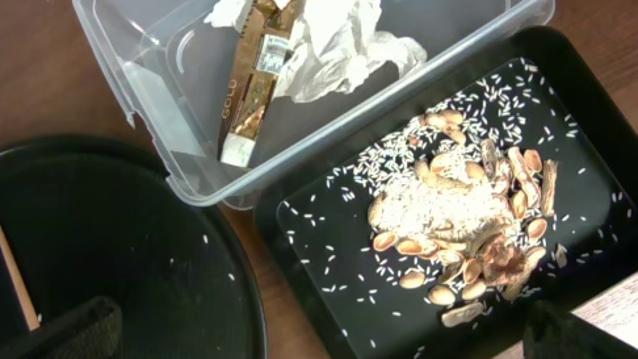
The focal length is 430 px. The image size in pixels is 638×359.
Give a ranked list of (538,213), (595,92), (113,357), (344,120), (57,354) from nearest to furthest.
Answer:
(57,354) → (113,357) → (344,120) → (595,92) → (538,213)

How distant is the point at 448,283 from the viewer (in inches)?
13.34

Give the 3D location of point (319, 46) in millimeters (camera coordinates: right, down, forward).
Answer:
(1, -107, 339)

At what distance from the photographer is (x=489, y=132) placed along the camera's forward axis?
0.344 meters

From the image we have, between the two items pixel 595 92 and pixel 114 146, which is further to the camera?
pixel 114 146

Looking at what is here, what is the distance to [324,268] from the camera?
35.3 centimetres

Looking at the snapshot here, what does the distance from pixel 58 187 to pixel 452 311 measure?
358mm

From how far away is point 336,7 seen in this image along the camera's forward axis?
339mm

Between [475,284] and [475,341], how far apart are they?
1.68 inches

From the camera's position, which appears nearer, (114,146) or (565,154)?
(565,154)

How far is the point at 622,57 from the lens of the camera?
13.41 inches

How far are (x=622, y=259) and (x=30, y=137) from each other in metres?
0.517

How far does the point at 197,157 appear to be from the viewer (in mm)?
320

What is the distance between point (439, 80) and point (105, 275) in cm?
32.8

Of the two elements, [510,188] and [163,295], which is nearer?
[510,188]

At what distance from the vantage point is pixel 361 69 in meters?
0.342

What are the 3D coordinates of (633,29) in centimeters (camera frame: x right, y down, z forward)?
(25.8, -12.3, 34.1)

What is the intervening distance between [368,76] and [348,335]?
0.696 ft

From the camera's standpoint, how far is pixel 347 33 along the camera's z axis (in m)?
0.339

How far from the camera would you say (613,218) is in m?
0.329

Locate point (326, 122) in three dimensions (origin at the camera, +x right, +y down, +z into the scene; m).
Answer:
(0.006, -0.048, 0.358)

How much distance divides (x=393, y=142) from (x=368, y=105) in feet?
0.319

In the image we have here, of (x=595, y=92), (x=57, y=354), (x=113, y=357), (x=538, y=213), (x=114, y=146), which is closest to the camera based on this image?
(x=57, y=354)
